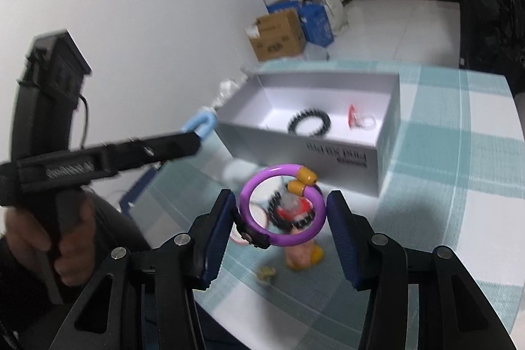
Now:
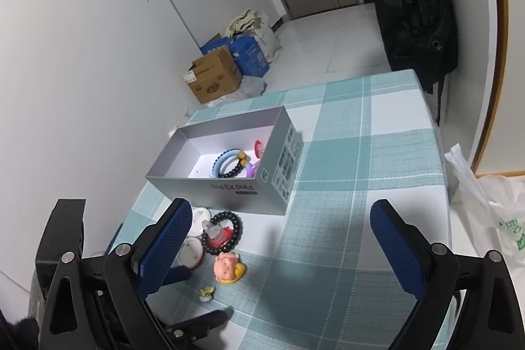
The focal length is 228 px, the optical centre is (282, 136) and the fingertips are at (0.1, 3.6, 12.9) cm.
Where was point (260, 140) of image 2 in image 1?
[355, 106]
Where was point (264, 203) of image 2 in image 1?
[359, 179]
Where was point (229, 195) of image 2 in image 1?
[318, 160]
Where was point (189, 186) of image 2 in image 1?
[266, 140]
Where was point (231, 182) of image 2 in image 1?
[339, 146]
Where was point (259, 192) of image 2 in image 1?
[368, 165]
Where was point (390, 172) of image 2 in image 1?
[489, 176]
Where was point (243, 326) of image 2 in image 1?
[305, 323]
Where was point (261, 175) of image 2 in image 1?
[379, 145]
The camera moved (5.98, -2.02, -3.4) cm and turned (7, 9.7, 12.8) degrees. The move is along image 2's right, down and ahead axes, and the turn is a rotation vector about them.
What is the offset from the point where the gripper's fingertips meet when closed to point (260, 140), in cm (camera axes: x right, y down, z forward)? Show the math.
Same point in image 1: (355, 106)
Lens distortion: small
Without the rotation = (355, 106) rotated by (-7, -9.7, -12.8) degrees = (309, 124)
Disparity in x = 309 - 260 = 49 px
Pixels from centre = 309 - 282 = 27 px
Depth = (focal length * move right - pixels from centre * move ahead) / disparity = (228 * 5.98 - 27 * (-3.4)) / 49 = (1363.44 - (-91.8)) / 49 = 1455.24 / 49 = 29.7 cm
Right of the camera = (x - centre x) * depth / focal length = (260 - 282) * 29.7 / 228 = -2.9 cm
Down from the camera = (y - centre y) * depth / focal length = (140 - 136) * 29.7 / 228 = 0.5 cm
From the fingertips = (right, down, depth) - fingertips = (-2.9, 0.5, 29.7) - (0.1, 3.6, 12.9) = (-3.0, -3.1, 16.8) cm
Is that point where the fingertips would close? no
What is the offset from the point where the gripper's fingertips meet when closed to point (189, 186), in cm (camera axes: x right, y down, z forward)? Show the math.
Same point in image 1: (266, 140)
Lens distortion: too large to triangulate
Depth ≈ 22.3 cm
Right of the camera ≈ -9.9 cm
Down from the camera ≈ 5.3 cm
From the fingertips = (right, down, depth) - fingertips = (-9.9, 5.3, 22.3) - (0.1, 3.6, 12.9) = (-10.0, 1.7, 9.4) cm
Is that point where the fingertips would close? no
